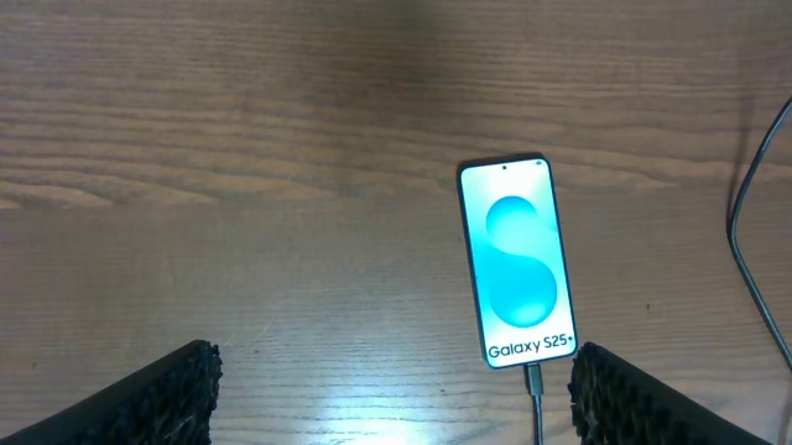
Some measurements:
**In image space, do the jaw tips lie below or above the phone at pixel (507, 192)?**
Below.

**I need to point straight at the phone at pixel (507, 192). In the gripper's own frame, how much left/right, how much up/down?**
Right by 0.085 meters, then down by 0.044 meters.

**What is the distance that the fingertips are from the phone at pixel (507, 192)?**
About 0.240 meters.

